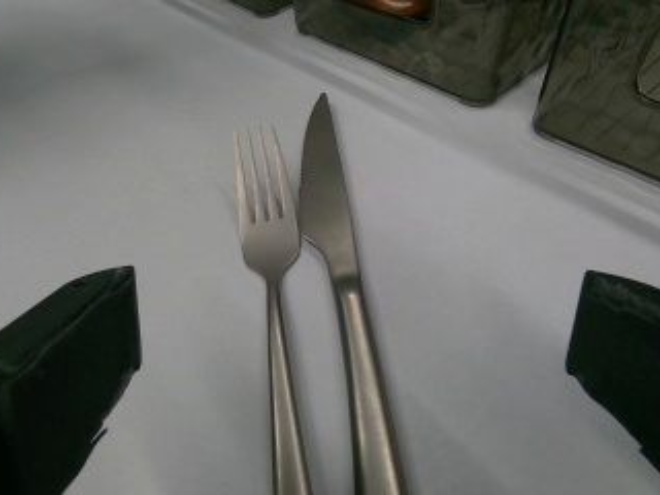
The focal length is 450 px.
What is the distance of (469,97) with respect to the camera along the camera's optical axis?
0.224m

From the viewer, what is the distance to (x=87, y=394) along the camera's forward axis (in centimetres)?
6.6

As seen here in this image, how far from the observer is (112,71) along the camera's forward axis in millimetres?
288

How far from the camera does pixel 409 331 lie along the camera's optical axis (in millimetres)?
149

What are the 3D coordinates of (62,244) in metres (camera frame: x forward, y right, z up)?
(0.190, -0.117, 0.001)

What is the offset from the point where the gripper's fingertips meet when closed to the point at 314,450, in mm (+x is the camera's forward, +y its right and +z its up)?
(15, -7, -52)

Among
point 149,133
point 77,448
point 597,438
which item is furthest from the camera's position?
point 149,133

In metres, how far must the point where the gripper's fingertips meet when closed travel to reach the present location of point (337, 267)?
0.053

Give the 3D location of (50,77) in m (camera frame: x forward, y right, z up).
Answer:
(0.294, -0.191, 0.116)

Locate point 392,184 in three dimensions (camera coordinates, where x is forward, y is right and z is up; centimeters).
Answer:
(19.4, 2.7, 2.7)

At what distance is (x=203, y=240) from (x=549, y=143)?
15.6 cm

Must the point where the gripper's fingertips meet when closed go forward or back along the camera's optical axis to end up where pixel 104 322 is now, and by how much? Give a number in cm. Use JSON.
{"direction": "back", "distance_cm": 4.3}

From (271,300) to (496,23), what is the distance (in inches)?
6.12

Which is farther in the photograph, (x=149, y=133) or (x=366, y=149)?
(x=149, y=133)

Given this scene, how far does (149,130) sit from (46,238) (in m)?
0.080

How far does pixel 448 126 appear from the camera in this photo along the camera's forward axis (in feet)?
0.703

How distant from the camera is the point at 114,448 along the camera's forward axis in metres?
0.132

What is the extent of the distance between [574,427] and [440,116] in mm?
148

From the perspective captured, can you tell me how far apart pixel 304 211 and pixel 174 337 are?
7.1 cm

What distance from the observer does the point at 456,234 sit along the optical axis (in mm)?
173

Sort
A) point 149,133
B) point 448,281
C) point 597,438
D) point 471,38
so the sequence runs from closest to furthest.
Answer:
point 597,438
point 448,281
point 471,38
point 149,133

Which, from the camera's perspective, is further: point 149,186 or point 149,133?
point 149,133

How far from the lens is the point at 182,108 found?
0.250 m

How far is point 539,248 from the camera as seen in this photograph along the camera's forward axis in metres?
0.165

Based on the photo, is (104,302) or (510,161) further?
(510,161)

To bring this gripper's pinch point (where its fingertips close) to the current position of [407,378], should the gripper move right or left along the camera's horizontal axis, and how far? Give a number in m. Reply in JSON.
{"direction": "right", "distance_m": 0.021}

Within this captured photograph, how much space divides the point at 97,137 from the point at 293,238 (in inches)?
5.63
